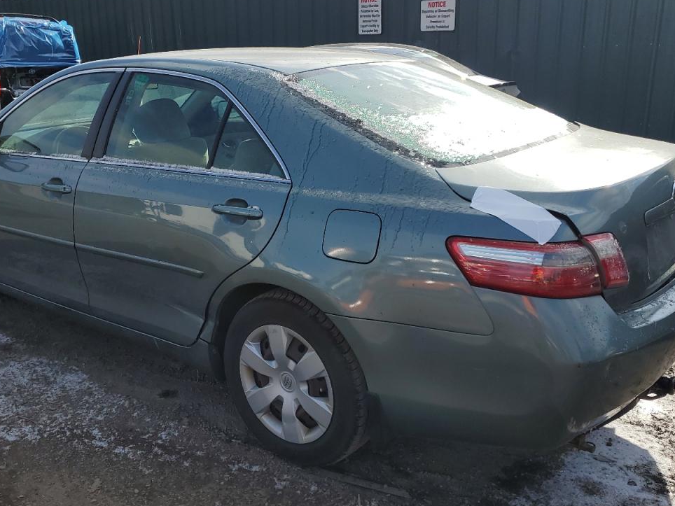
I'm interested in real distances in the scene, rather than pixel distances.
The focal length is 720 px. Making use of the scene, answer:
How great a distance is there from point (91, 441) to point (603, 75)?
28.7 ft

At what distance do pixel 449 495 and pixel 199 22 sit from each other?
12.7 m

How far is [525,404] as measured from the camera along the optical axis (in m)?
2.31

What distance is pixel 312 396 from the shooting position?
2743 millimetres

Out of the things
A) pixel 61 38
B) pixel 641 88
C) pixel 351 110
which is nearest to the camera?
pixel 351 110

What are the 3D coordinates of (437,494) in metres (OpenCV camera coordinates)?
(0.38, 0.92, 2.77)

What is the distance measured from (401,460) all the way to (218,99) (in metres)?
1.71

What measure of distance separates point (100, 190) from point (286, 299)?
47.3 inches

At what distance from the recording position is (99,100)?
3.55m

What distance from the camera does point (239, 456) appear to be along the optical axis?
300cm

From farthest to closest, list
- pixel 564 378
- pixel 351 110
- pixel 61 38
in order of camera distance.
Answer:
pixel 61 38 > pixel 351 110 > pixel 564 378

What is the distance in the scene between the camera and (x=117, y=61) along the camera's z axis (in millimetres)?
3542

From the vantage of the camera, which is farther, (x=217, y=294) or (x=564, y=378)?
(x=217, y=294)

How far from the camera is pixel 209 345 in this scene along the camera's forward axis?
3048 millimetres

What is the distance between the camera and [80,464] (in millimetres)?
2949

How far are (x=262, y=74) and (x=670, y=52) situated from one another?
7945 mm

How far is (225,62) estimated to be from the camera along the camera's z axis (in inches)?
125

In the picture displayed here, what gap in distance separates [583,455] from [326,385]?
114 cm

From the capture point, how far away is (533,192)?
237 cm

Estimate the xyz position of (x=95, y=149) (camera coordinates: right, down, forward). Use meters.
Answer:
(-1.17, -0.50, 3.43)

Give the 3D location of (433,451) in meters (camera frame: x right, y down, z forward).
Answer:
(0.40, 0.84, 3.06)

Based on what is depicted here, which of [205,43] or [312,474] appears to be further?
[205,43]

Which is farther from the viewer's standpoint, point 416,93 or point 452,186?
point 416,93
